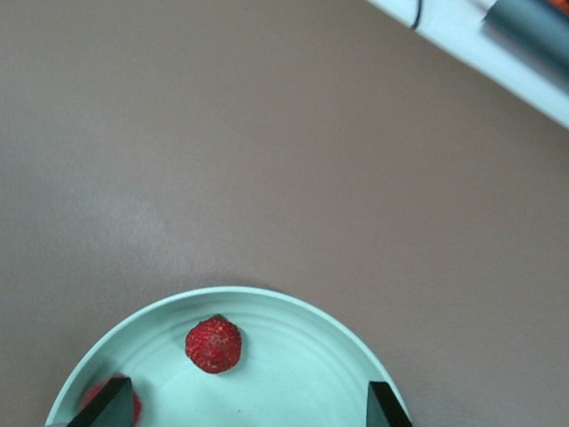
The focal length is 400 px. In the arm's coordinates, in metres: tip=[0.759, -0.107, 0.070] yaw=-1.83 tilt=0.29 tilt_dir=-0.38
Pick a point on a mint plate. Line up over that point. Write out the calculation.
Mint plate: at (293, 321)
Where the gripper would land: (254, 382)
Offset right in the picture ≈ 0.023 m
Offset up in the picture ≈ 0.035 m
Picture right, in the arm's axes = (cos(yaw), sin(yaw)) = (cos(-1.83), sin(-1.83)) = (-0.256, -0.967)
Picture up, in the arm's axes = (-sin(yaw), cos(yaw)) = (0.967, -0.256)
Move = offset right × picture right + offset up × picture up = 0.023 × (-0.256, -0.967) + 0.035 × (0.967, -0.256) = (0.028, -0.031) m
Goal = tip + move = (0.759, -0.107) + (0.028, -0.031) = (0.787, -0.138) m
Length of the move = √(0.028² + (-0.031)²) = 0.042 m
Already lined up (within 0.02 m)? 0.042 ≥ 0.02, so no
